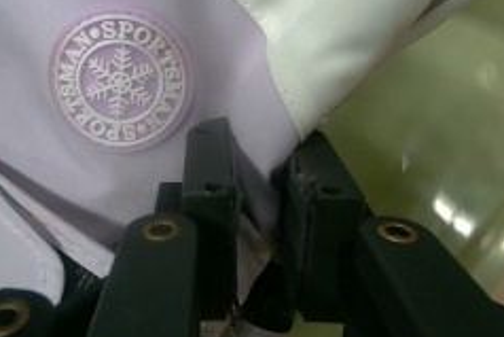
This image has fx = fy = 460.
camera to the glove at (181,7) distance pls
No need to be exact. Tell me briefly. It's roughly 9 centimeters from the lens.
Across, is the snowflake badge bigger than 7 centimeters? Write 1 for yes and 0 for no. 0
